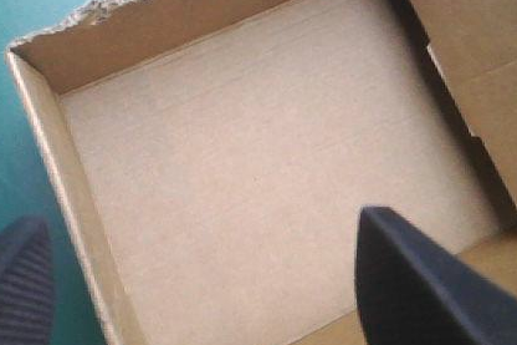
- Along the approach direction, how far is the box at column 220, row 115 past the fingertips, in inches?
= 9
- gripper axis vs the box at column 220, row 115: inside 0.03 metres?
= No
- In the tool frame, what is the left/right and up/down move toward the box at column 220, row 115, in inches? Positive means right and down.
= 1, 3
